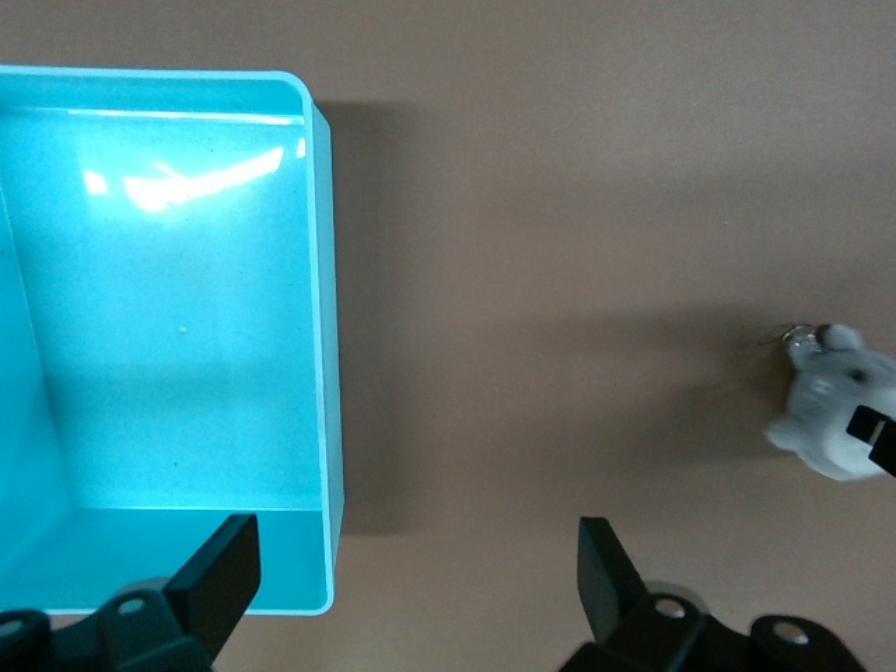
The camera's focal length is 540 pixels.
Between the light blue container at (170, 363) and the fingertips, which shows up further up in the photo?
The light blue container at (170, 363).

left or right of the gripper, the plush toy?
Right.

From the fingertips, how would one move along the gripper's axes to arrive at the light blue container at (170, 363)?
Left: 0.199m, up: 0.026m, forward: 0.238m.

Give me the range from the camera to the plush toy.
0.370m.

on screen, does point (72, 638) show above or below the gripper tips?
Below.

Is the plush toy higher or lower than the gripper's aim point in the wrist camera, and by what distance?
Up: 0.020m.

